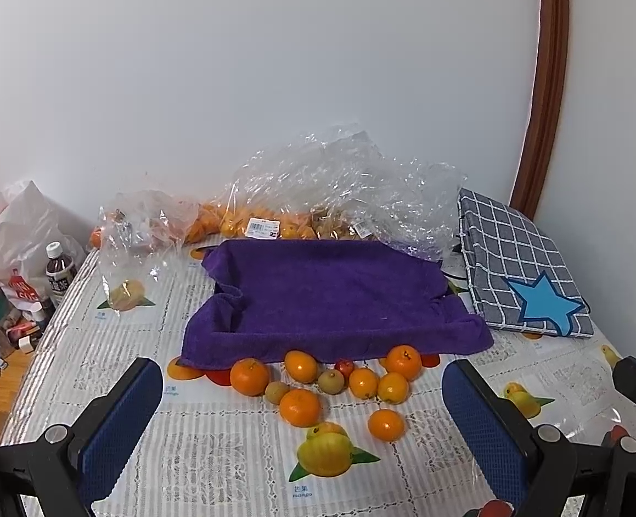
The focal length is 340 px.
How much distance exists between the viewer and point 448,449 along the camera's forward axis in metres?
0.287

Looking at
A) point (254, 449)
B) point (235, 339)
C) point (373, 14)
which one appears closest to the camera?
point (254, 449)

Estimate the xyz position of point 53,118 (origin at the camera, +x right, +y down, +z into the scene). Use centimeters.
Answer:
(-54.0, -29.3, 49.2)

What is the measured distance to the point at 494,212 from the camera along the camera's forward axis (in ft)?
2.043

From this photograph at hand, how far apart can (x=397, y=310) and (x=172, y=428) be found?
1.068 ft

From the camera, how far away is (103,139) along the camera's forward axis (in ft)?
1.798

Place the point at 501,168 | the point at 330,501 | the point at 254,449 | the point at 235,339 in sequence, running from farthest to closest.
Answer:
the point at 501,168 > the point at 235,339 > the point at 254,449 > the point at 330,501

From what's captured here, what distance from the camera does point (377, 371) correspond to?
1.243 ft

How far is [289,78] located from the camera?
22.31 inches

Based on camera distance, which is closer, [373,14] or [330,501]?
[330,501]

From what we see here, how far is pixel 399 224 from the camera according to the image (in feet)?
1.904

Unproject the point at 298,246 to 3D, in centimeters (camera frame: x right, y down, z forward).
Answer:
(-3.2, -1.8, 54.0)

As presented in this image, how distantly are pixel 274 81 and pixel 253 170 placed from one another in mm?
177

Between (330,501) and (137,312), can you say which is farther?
(137,312)

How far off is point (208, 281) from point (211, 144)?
282 millimetres

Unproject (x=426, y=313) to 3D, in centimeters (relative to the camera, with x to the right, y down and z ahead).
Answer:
(15.6, 7.8, 46.4)

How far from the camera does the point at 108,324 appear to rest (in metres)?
0.386

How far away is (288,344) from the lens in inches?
14.47

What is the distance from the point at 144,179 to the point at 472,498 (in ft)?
2.426

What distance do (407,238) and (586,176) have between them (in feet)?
1.556

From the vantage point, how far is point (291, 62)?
0.551 meters

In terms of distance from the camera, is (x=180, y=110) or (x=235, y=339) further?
(x=180, y=110)

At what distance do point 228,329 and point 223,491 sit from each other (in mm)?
198
